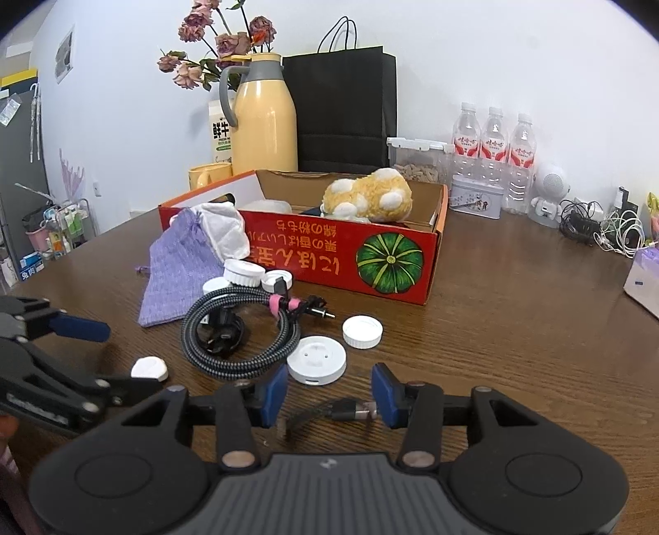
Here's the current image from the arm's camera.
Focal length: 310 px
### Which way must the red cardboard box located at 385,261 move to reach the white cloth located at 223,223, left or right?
left

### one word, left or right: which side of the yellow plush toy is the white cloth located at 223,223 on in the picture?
left

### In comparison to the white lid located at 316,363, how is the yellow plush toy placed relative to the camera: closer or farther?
farther

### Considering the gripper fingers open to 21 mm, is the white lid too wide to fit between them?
yes

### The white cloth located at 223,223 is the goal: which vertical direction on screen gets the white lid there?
up

